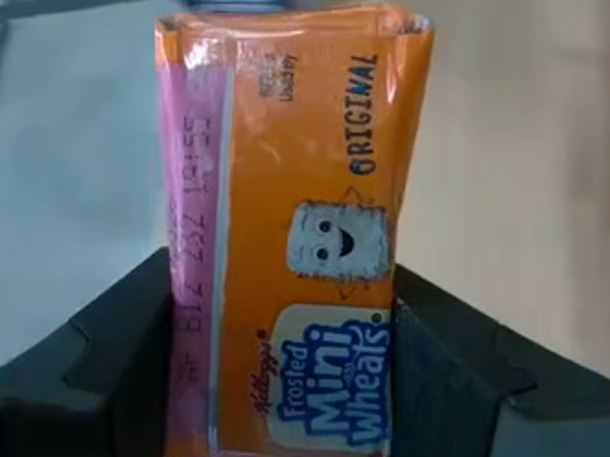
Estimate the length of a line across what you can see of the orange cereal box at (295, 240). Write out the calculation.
Actual size ~ 3.1 cm
Edges: (170, 240), (393, 240)
Size in pixels = 393 - 170 = 223 px
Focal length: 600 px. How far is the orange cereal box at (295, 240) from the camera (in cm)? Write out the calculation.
Depth = focal length * actual size / size in pixels = 600 * 3.1 / 223 = 8.3 cm
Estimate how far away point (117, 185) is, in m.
1.62
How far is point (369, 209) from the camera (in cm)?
8.2
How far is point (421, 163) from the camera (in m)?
0.28
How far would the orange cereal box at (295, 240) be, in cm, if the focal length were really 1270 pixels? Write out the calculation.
Depth = focal length * actual size / size in pixels = 1270 * 3.1 / 223 = 17.7 cm
